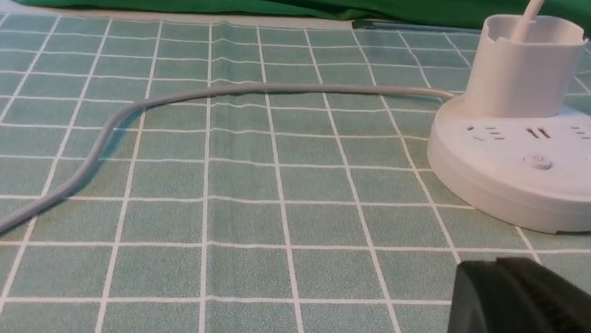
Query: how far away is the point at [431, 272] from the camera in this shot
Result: 33.6cm
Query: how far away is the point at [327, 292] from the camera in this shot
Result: 31.6cm
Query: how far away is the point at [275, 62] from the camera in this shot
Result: 52.9cm
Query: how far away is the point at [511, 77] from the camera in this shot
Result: 40.5cm
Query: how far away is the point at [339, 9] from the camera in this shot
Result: 63.0cm
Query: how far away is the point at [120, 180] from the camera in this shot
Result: 37.3cm
